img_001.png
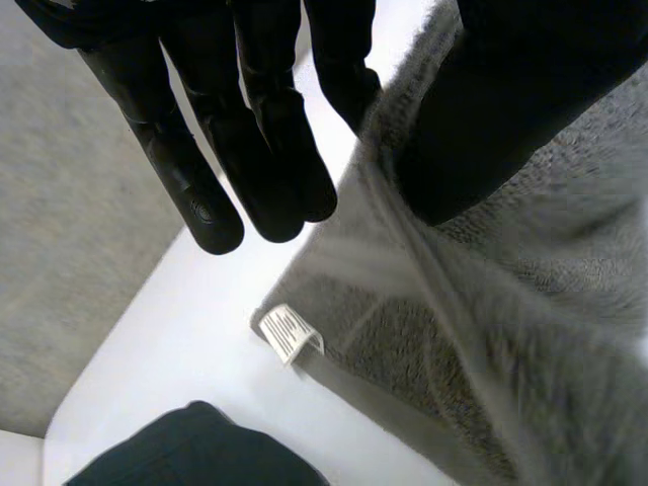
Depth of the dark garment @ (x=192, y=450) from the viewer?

24.7 cm.

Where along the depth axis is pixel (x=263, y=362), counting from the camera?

31.0 cm.

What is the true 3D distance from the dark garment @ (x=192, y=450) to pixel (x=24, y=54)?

50.1 cm.

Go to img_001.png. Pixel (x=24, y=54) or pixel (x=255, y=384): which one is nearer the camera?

Pixel (x=255, y=384).

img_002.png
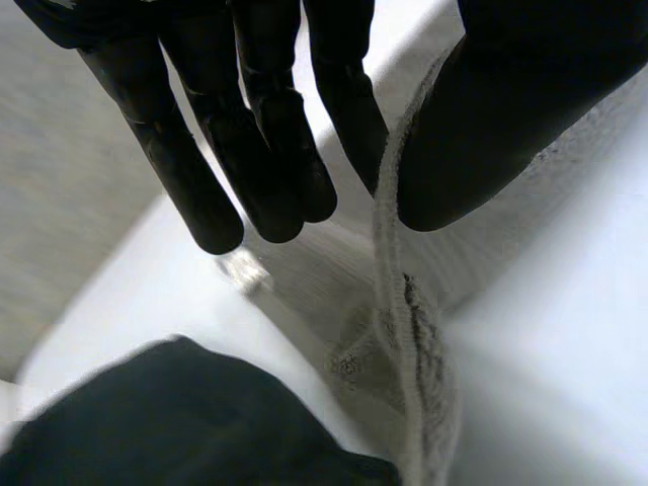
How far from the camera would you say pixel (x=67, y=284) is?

60.3 cm.

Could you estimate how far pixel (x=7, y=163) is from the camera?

52.1 cm.

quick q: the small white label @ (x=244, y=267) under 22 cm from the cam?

Nope.

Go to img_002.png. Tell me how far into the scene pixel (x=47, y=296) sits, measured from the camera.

59.1 cm.

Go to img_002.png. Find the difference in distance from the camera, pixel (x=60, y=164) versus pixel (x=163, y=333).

14.0 cm.

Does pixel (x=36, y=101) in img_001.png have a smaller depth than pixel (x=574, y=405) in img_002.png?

Nope.

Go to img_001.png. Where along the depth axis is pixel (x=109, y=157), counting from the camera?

54.0 cm.

